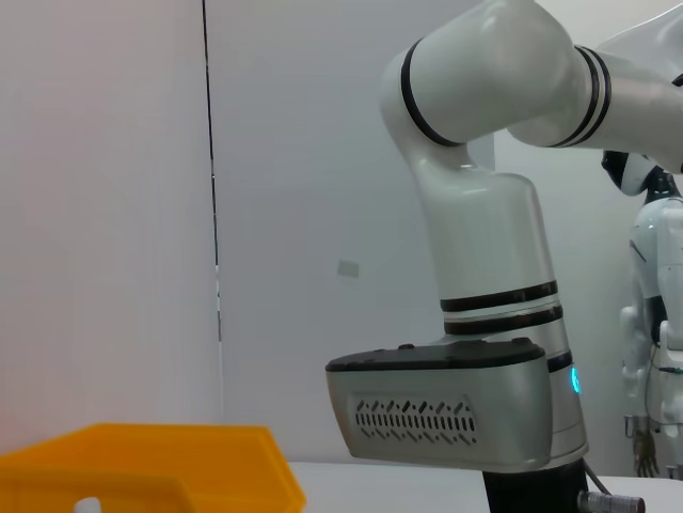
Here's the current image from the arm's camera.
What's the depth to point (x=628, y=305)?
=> 234 centimeters
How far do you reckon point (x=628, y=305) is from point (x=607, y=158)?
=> 59 centimeters
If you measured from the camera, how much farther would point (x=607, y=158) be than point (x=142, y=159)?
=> 126 centimeters
